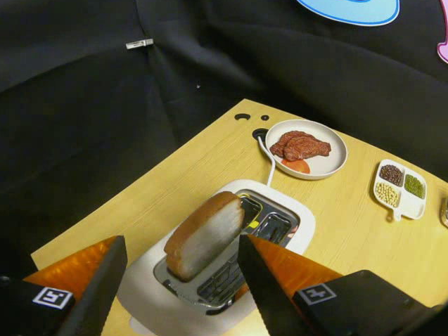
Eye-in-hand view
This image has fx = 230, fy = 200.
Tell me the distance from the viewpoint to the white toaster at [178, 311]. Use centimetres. roughly 15.6 cm
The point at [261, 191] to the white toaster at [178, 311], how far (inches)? roughly 6.4 in
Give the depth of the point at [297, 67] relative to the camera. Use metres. roughly 0.572 m
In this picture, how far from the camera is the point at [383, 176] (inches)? roughly 17.6 in
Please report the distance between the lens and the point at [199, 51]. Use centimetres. roughly 69.2 cm
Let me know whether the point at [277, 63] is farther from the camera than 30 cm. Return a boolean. true
